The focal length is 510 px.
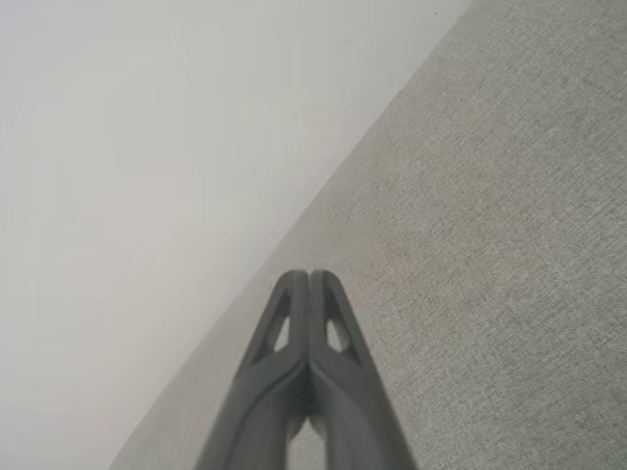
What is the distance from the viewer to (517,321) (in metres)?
0.205

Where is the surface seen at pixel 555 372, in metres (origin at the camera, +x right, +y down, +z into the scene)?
(0.084, 0.048, 0.182)

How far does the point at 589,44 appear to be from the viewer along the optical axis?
0.232 metres

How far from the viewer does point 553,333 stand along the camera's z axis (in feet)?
0.618

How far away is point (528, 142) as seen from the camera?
0.785 feet

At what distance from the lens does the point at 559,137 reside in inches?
8.81

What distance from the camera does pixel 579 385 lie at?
17.2 cm

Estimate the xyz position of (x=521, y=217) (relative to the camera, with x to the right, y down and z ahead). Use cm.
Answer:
(9.1, -0.8, 22.6)

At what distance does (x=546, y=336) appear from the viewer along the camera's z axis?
0.625 ft

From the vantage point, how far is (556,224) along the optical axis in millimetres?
206

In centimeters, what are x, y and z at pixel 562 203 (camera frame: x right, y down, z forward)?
(10.1, -1.3, 20.9)

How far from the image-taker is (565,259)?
19.7 centimetres
